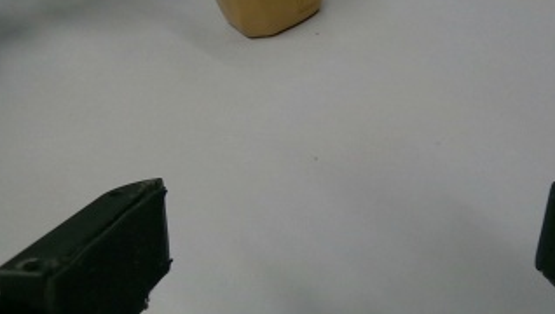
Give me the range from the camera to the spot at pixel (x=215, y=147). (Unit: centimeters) 23.1 cm from the camera.
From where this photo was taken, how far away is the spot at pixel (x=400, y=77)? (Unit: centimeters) 23.3 cm or so.
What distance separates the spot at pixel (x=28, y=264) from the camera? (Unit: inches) Roughly 2.4 in.
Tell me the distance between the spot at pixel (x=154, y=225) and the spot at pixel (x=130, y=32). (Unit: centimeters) They're about 31.9 cm apart.
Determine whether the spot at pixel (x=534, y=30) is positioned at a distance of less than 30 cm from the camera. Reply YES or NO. YES
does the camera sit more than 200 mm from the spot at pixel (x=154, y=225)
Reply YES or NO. NO
